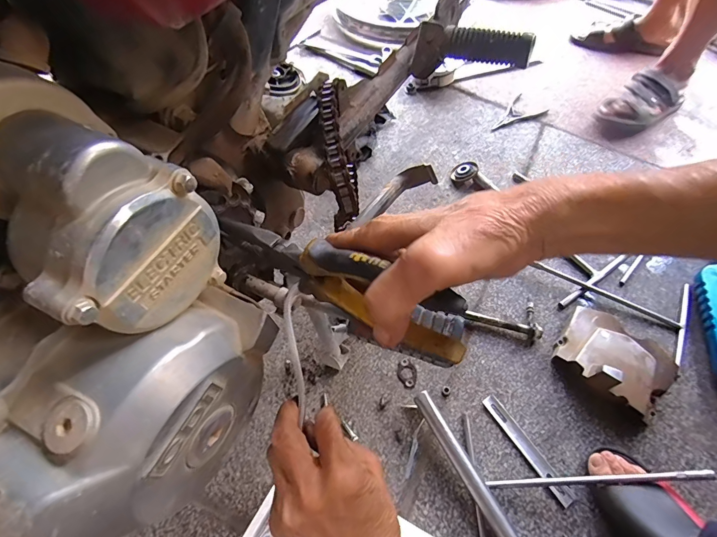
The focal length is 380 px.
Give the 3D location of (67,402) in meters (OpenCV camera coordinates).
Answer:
(-0.128, 0.059, 0.177)

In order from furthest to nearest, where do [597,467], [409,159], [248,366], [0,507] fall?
[409,159], [597,467], [248,366], [0,507]

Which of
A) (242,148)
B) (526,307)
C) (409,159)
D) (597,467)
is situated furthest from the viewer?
(409,159)

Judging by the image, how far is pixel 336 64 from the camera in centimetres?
108.8

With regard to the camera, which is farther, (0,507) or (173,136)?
(173,136)

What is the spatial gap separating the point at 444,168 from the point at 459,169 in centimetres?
5.2

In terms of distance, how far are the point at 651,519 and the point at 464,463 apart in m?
0.220

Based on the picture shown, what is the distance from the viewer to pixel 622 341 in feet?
1.848

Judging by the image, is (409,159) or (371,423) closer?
(371,423)

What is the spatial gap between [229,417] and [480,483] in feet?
1.301

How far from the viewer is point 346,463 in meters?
0.256

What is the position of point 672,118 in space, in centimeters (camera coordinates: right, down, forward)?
(81.0, -38.7, 92.1)

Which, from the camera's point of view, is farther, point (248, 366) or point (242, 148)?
point (242, 148)

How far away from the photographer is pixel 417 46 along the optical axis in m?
0.406

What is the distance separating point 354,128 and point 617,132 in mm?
851

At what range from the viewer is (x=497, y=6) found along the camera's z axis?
1.232 m

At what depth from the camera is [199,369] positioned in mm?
202

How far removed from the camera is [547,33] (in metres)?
1.157

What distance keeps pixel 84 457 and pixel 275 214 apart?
28.2 cm

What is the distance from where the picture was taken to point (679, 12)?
39.44 inches

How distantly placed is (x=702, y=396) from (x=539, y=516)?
13.16 inches

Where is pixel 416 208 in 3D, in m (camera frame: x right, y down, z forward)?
(0.125, -0.128, 0.790)

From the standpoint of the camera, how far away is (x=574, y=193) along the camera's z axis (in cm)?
17.7
